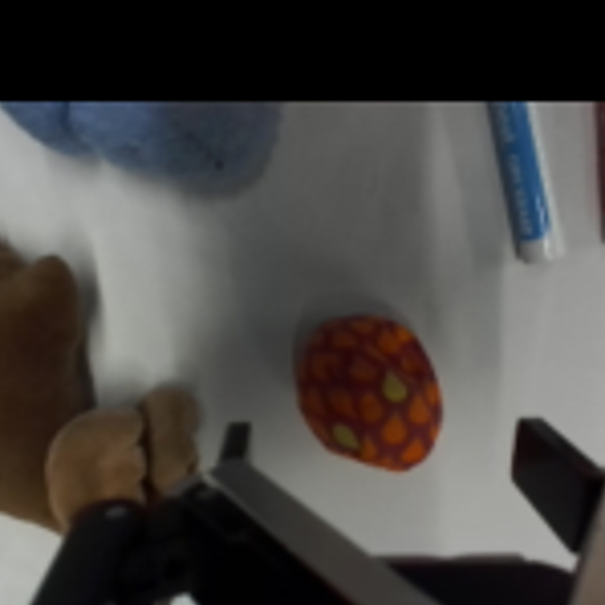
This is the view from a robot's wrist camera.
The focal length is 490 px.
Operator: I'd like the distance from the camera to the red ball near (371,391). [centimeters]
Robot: 19.7 cm.
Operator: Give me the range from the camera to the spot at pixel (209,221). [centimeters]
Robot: 22.9 cm.
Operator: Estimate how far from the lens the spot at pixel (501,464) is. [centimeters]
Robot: 25.8 cm.
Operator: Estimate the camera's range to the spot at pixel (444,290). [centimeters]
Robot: 24.1 cm.
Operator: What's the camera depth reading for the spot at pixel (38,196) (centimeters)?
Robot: 22.2 cm.
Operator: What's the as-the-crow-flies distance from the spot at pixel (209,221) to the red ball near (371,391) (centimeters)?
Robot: 10.6 cm.
